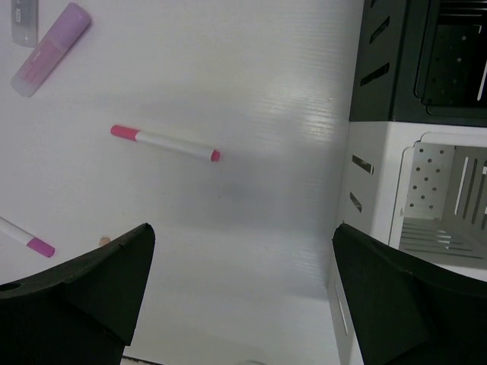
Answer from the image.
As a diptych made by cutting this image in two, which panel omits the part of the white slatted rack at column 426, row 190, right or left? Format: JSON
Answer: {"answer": "left"}
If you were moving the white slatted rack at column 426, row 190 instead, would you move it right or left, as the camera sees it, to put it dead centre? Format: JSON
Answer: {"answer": "left"}
